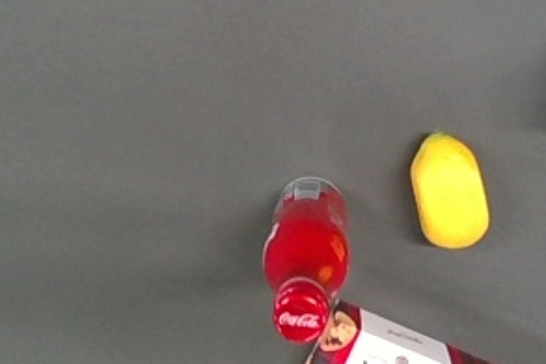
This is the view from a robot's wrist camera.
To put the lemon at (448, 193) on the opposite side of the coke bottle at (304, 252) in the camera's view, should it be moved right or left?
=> left
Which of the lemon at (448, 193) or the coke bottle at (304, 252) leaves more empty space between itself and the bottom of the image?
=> the lemon
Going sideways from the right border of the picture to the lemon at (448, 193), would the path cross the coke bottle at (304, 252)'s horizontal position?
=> no
